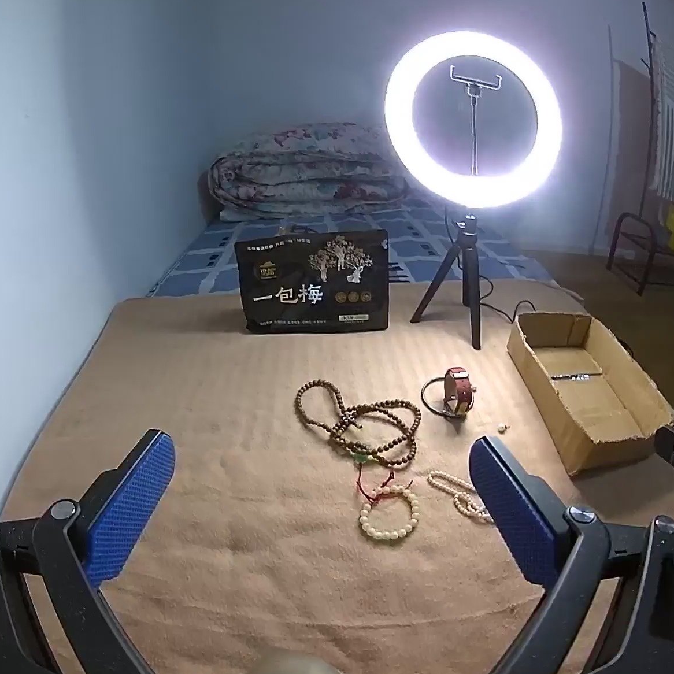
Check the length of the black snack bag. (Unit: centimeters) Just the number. 23.3
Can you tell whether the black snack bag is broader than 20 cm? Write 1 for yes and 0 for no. 0
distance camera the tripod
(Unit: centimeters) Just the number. 49.6
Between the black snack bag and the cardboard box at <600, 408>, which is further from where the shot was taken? black snack bag
